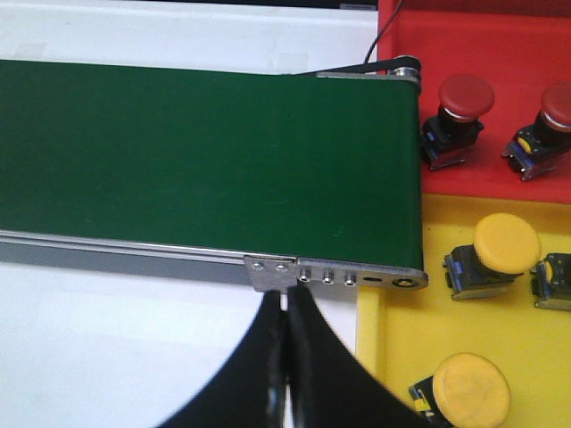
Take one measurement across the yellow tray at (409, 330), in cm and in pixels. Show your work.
Real size ≈ 14.7 cm
Opposite edges: (359, 311), (559, 311)
Apparent size = 559 − 359 = 200 px
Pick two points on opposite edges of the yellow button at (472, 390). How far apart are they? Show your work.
Real size ≈ 3.7 cm
Opposite edges: (433, 390), (508, 390)
Apparent size = 508 − 433 = 75 px
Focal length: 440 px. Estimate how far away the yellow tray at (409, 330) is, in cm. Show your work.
Depth = focal length × real size / apparent size = 440 × 14.7 / 200 = 32.3 cm
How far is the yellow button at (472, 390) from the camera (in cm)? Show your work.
Depth = focal length × real size / apparent size = 440 × 3.7 / 75 = 21.7 cm
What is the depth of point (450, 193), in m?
0.33
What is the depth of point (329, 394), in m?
0.07
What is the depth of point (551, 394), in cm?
29.0
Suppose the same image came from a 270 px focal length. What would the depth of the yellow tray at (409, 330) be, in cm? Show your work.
Depth = focal length × real size / apparent size = 270 × 14.7 / 200 = 19.8 cm
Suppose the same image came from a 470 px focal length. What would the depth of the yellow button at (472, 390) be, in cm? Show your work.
Depth = focal length × real size / apparent size = 470 × 3.7 / 75 = 23.2 cm
